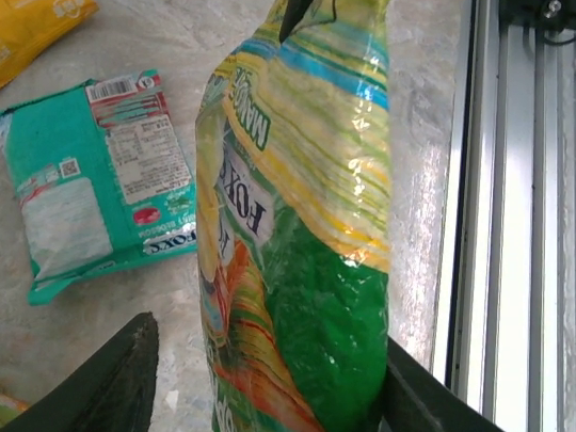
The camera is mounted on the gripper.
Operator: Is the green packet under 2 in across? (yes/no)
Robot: no
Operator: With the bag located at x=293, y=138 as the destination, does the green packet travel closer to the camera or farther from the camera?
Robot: closer
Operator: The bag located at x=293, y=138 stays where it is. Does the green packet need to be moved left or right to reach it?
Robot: right
